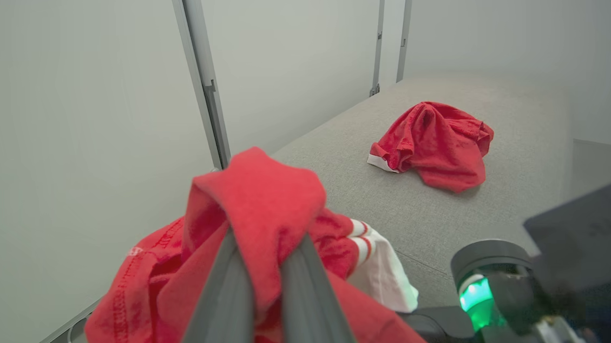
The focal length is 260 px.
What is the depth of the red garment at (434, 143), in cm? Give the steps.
Actual size ≈ 13.9 cm
Edges: (422, 179), (448, 105)
Size in pixels = √((448 - 422)² + (179 - 105)²) = 78 px
Depth = focal length · actual size / size in pixels = 260 · 13.9 / 78 = 46.3 cm
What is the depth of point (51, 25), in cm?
45.4
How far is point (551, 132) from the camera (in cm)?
57.3
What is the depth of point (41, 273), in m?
0.547
